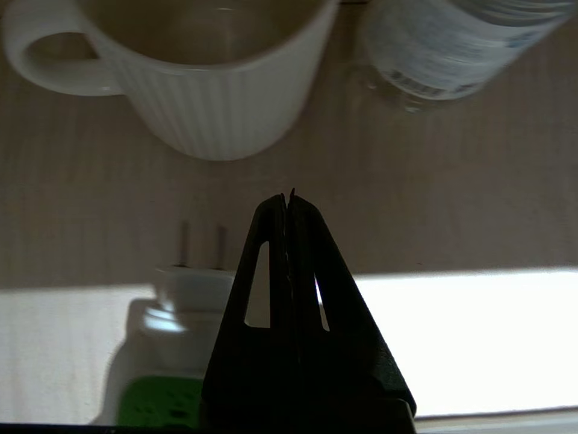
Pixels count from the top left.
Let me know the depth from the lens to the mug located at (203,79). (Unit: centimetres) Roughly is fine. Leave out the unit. 12
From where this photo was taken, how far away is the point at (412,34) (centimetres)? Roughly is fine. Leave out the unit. 16
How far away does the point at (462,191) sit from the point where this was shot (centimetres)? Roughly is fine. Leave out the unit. 22
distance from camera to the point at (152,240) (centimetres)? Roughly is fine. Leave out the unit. 20
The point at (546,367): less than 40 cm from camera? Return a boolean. True
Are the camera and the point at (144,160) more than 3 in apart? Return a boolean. True
